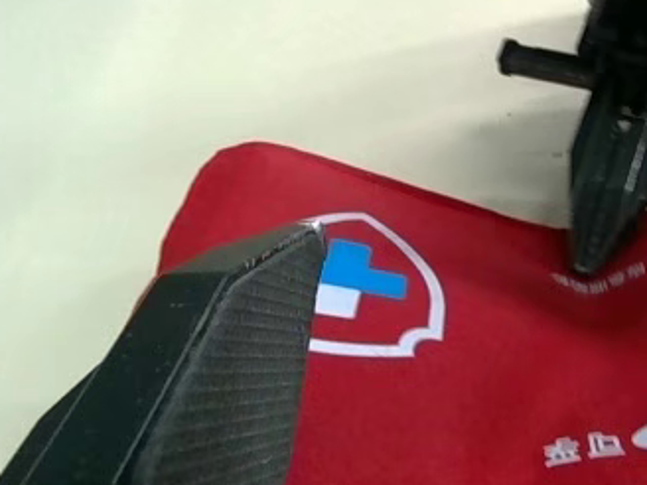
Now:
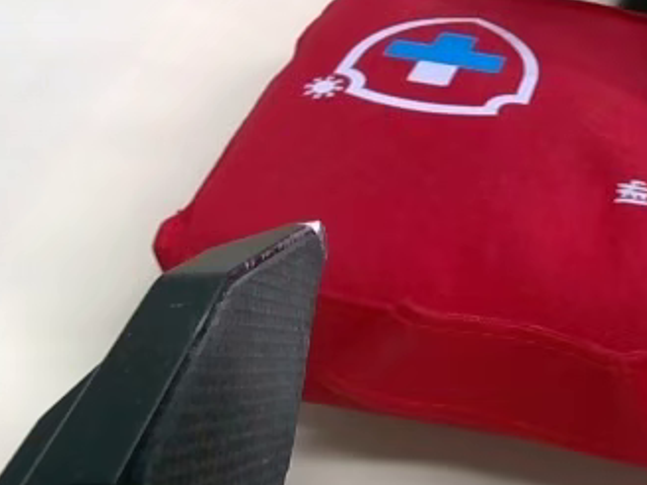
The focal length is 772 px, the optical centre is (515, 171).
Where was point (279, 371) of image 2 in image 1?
on the gripper
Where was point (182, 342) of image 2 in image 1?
on the gripper
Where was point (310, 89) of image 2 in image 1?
hidden
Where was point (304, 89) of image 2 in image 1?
hidden
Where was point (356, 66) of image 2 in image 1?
hidden
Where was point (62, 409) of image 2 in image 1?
on the gripper
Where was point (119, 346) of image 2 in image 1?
on the gripper
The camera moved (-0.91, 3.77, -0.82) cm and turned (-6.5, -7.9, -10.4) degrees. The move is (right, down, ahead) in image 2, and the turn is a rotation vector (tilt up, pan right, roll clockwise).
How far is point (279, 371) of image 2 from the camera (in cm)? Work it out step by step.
In image 1: it moves with the camera, so can't triangulate
Estimated depth ≈ 8.5 cm
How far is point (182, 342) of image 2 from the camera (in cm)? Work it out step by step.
In image 1: it moves with the camera, so can't triangulate
Estimated depth ≈ 6.6 cm
